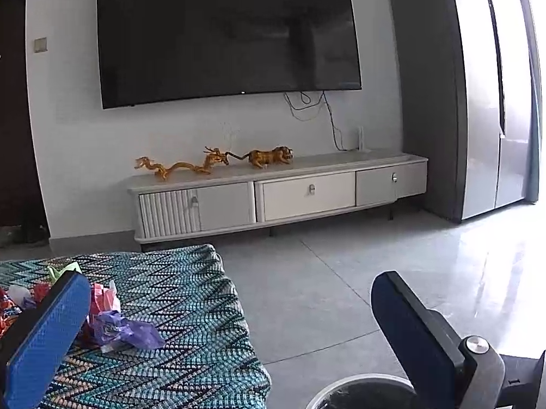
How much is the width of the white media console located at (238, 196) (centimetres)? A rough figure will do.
32 centimetres
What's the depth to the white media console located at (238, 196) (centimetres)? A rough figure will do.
171 centimetres
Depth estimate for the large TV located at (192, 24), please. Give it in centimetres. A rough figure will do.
172 centimetres
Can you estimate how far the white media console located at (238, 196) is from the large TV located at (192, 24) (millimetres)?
975 millimetres
